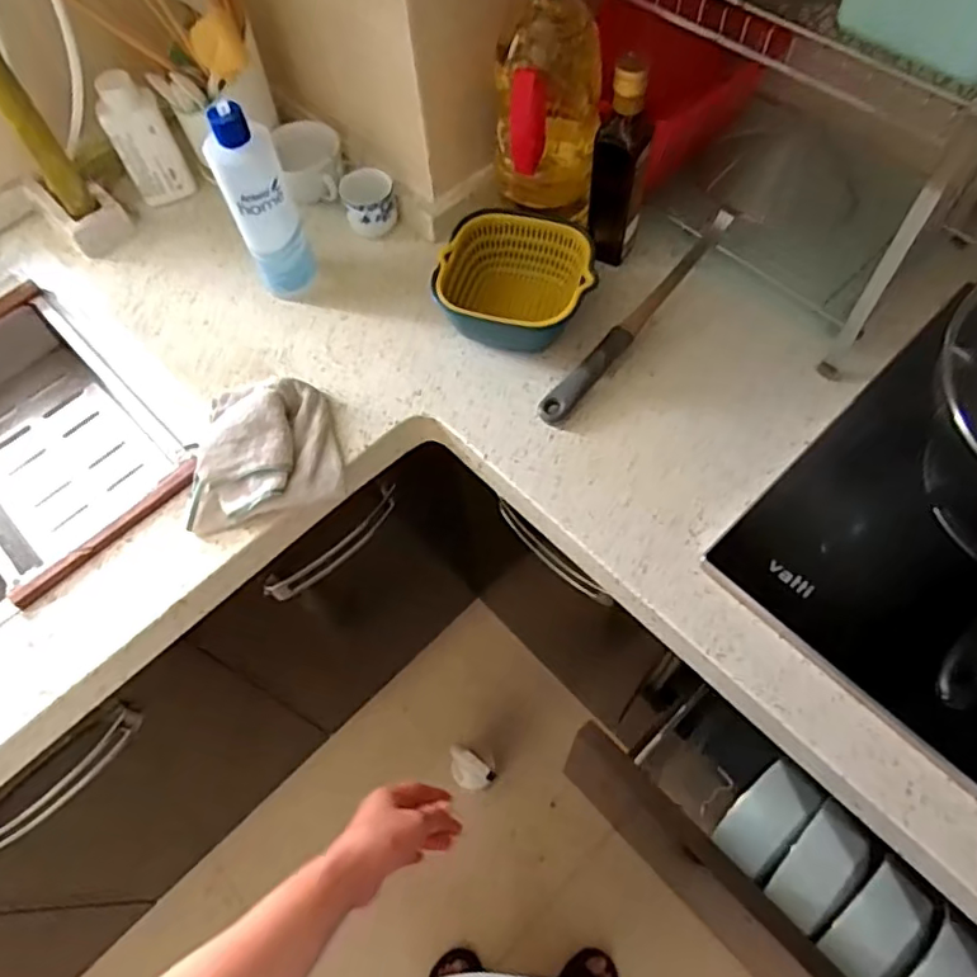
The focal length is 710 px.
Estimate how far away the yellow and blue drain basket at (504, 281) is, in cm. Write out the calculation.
Opposite edges: (430, 281), (597, 281)
True size ≈ 17.9 cm
Size in the image = 597 − 430 = 167 px
Depth = focal length × true size ÷ size in the image = 710 × 17.9 ÷ 167 = 76.1 cm
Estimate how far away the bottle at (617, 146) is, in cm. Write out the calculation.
Opposite edges: (637, 55), (603, 263)
True size ≈ 21.5 cm
Size in the image = √((637 − 603)² + (263 − 55)²) = 211 px
Depth = focal length × true size ÷ size in the image = 710 × 21.5 ÷ 211 = 72.3 cm
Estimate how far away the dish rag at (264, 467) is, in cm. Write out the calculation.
Opposite edges: (186, 529), (326, 396)
True size ≈ 19.0 cm
Size in the image = √((326 − 186)² + (529 − 396)²) = 193 px
Depth = focal length × true size ÷ size in the image = 710 × 19.0 ÷ 193 = 69.9 cm
